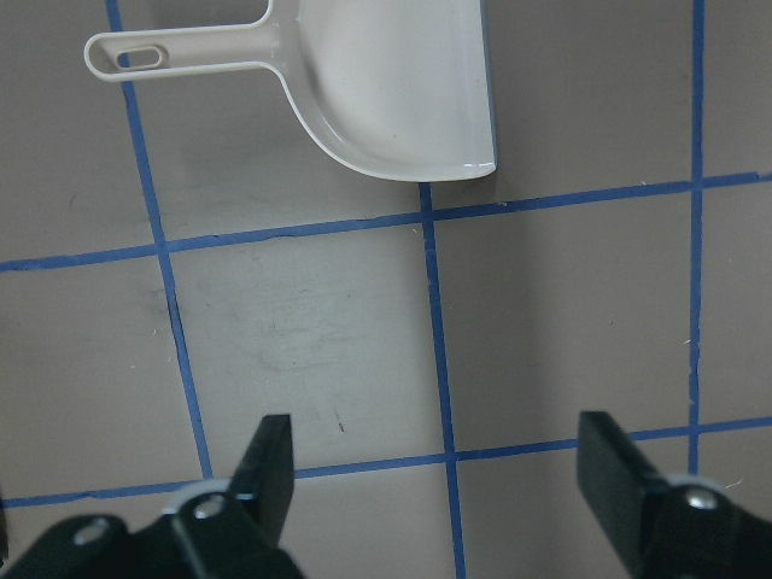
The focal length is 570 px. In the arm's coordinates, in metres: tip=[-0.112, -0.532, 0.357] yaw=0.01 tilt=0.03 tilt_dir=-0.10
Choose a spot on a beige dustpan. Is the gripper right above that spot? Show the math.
Beige dustpan: pixel (398, 83)
Where the gripper would land: (407, 250)
Gap right in the image ≈ -0.005 m
Gap up in the image ≈ 0.140 m
Image right, in the arm's axes = (cos(yaw), sin(yaw)) = (cos(0.01), sin(0.01)) = (1.000, 0.010)
Image up, in the arm's axes = (-sin(yaw), cos(yaw)) = (-0.010, 1.000)
Move = gap right × image right + gap up × image up = -0.005 × (1.000, 0.010) + 0.140 × (-0.010, 1.000) = (-0.006, 0.140) m
New position = tip + move = (-0.112, -0.532) + (-0.006, 0.140) = (-0.118, -0.392) m
Length of the move = √((-0.006)² + 0.140²) = 0.140 m
Lined up (within 0.02 m)? 0.140 ≥ 0.02, so no
